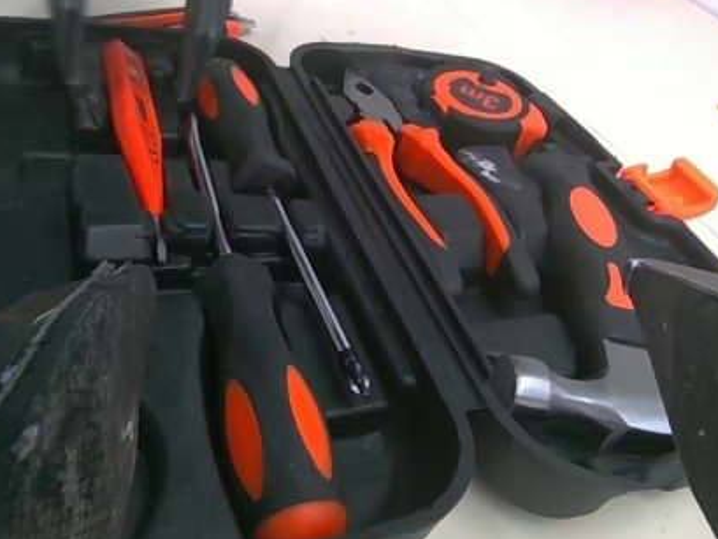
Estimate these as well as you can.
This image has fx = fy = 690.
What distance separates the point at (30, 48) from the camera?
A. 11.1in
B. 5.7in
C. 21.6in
A.

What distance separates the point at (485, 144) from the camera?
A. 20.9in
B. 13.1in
B.

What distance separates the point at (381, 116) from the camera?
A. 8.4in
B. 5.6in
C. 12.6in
C.

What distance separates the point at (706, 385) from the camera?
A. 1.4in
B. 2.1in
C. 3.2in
C.

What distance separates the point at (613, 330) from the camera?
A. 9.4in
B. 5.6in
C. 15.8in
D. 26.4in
A.

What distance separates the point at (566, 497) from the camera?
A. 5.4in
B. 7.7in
B.

